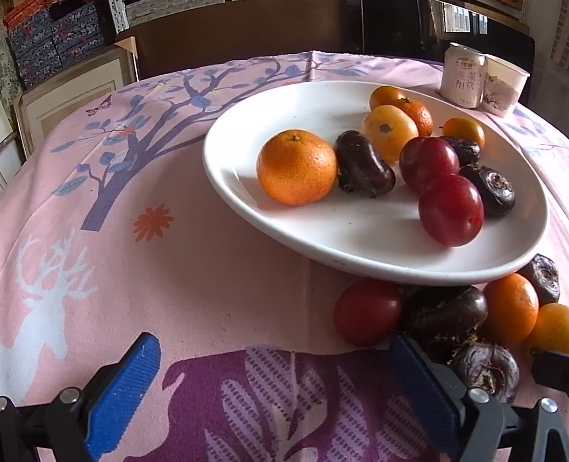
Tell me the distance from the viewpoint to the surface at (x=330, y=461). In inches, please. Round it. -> 3 inches
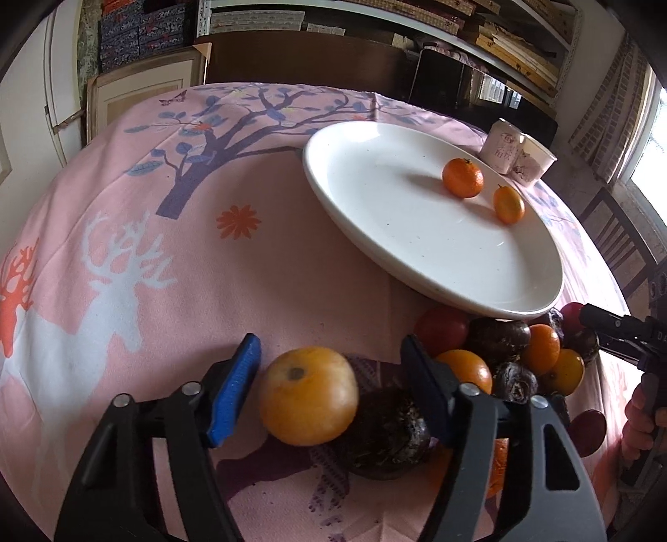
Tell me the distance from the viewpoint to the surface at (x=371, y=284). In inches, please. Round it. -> 6 inches
